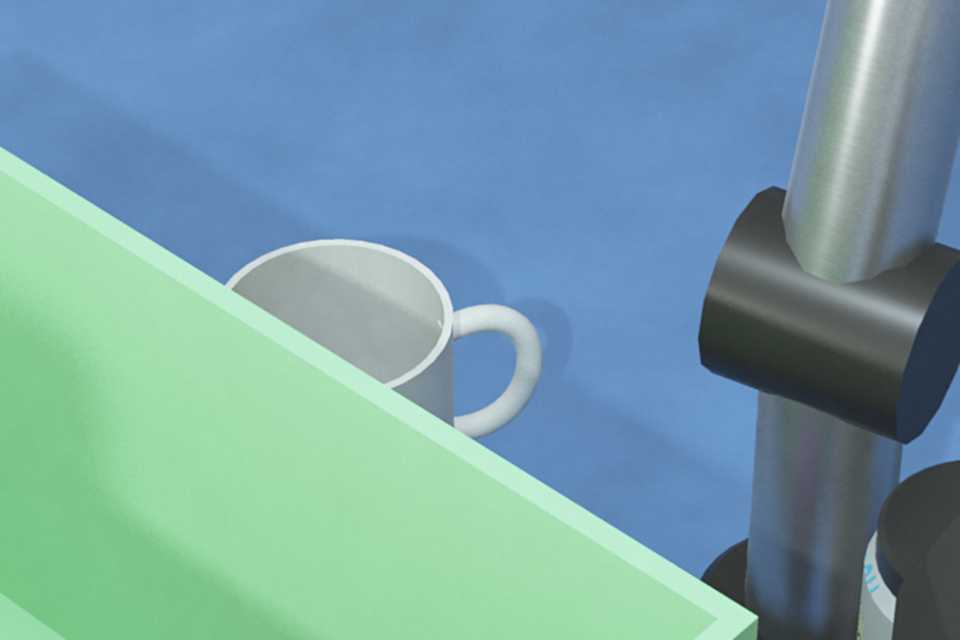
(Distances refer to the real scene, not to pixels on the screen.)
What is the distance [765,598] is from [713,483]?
126 mm

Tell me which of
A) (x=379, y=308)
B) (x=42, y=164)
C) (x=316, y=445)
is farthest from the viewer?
(x=42, y=164)

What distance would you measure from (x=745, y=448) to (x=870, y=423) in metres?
0.22

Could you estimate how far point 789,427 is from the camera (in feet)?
3.82

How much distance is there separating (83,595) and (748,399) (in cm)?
28.4

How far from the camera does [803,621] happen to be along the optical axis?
121.9cm

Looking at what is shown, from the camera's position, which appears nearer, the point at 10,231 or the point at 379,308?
the point at 10,231

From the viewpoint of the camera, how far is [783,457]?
117.5 cm

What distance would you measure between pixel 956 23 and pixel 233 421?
258mm

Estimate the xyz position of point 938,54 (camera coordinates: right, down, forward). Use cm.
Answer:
(14.2, -8.2, 109.4)

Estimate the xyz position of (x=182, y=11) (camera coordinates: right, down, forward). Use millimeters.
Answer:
(-132, -137, 1569)

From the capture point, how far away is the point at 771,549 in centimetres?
120.6

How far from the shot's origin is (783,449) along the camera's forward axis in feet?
3.85

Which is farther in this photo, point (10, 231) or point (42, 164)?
point (42, 164)

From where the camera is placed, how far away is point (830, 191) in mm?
1117

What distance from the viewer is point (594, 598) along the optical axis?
1.03m

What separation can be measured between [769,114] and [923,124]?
0.41 metres

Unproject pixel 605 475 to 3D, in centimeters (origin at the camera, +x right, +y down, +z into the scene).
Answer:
(4.8, 5.9, 134.7)

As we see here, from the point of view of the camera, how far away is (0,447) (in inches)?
48.73

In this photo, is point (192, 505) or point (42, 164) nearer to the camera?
point (192, 505)

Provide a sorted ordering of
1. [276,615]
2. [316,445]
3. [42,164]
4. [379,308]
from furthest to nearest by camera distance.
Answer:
[42,164] > [379,308] > [276,615] > [316,445]

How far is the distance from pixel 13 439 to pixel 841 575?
0.29 m

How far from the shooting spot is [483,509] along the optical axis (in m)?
1.04
